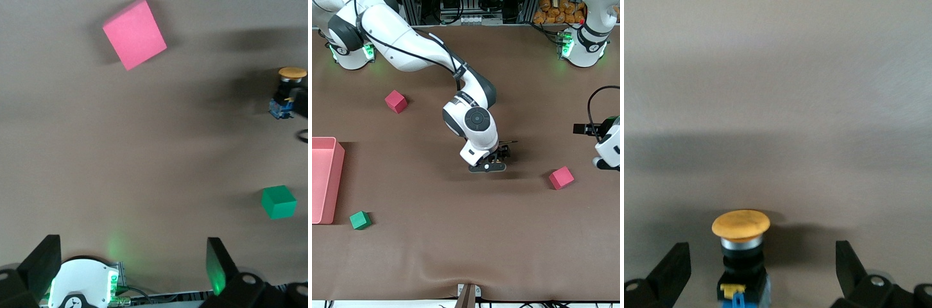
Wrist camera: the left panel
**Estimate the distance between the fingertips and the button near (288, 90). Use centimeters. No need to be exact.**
Around 36 centimetres.

